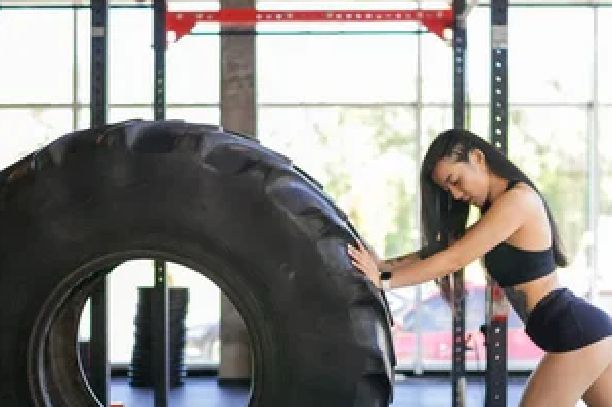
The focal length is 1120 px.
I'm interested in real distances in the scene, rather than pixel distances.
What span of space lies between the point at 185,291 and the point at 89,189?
6.75 m

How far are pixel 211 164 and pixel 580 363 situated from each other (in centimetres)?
127

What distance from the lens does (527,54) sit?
1062 centimetres

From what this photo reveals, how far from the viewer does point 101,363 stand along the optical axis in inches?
224

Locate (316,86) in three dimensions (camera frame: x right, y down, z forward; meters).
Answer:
(0.10, -1.10, 10.69)

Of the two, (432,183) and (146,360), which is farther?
(146,360)

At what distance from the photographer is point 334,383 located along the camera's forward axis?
3.03 metres

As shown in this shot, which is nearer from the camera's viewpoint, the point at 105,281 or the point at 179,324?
the point at 105,281

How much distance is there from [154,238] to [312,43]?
772 cm

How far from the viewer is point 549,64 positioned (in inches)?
417

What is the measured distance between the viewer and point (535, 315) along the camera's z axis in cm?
344

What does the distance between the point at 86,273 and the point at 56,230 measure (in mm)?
147

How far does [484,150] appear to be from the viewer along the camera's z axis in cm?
350

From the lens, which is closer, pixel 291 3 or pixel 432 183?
pixel 432 183

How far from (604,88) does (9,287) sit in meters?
8.38

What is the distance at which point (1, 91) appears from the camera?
10771 mm

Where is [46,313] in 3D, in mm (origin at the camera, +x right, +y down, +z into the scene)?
(-735, 313, 3148)

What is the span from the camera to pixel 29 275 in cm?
314

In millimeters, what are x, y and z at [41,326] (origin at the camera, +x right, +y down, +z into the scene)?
(-747, 348, 3150)

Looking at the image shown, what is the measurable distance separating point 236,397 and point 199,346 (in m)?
1.87

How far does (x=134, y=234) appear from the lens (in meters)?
3.13

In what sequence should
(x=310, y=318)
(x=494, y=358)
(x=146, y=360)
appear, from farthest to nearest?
(x=146, y=360), (x=494, y=358), (x=310, y=318)

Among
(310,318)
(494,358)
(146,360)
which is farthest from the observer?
(146,360)
